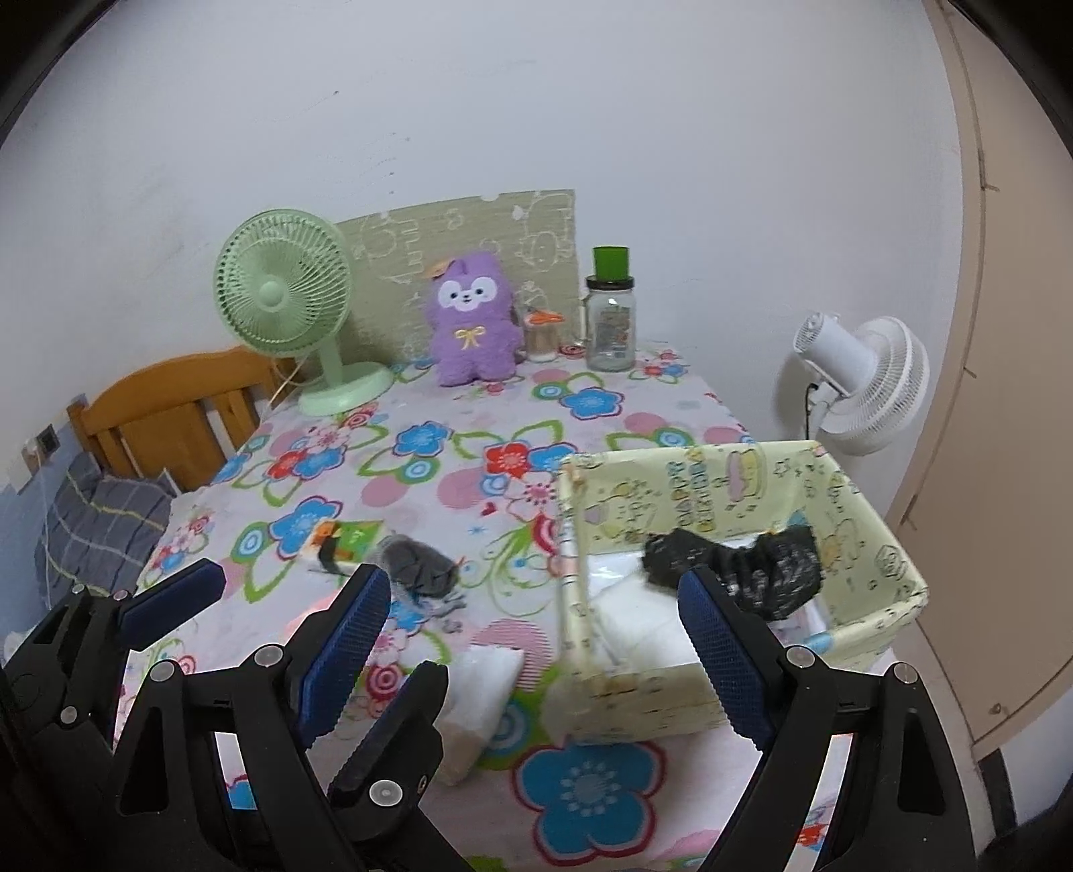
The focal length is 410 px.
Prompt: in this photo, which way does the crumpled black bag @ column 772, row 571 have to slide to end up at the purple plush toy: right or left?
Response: left

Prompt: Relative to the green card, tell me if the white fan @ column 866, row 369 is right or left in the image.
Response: right

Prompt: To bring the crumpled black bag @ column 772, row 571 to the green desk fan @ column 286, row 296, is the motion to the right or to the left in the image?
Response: left

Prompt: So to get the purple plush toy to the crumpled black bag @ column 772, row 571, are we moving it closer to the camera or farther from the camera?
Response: closer

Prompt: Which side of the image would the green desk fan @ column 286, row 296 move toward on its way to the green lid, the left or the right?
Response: right

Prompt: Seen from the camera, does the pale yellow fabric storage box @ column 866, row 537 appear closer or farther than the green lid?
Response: closer

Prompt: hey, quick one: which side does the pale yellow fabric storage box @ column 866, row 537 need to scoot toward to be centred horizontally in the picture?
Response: left

